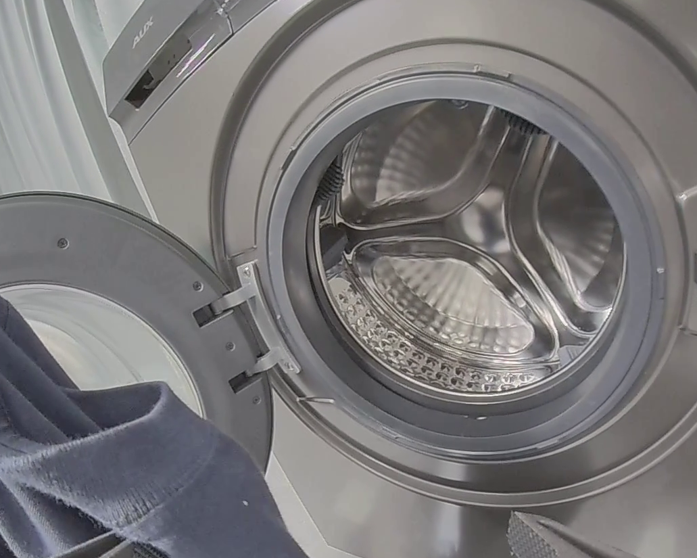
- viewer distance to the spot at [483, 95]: 20.3 centimetres.
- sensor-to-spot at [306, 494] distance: 47.5 centimetres.
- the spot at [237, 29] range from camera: 25.5 centimetres.
